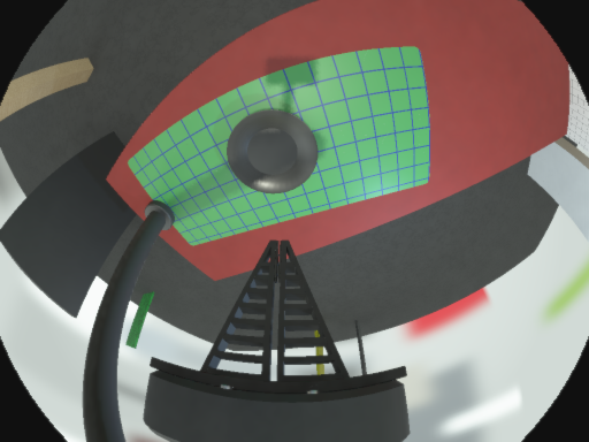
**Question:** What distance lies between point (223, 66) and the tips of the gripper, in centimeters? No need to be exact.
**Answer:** 31cm

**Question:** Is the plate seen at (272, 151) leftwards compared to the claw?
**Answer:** yes

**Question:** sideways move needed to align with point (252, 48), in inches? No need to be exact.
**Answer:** 2in left

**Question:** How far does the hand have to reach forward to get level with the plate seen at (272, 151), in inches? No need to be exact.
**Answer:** 10in

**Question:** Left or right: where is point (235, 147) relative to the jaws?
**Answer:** left

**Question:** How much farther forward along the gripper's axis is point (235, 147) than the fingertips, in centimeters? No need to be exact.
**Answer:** 24cm

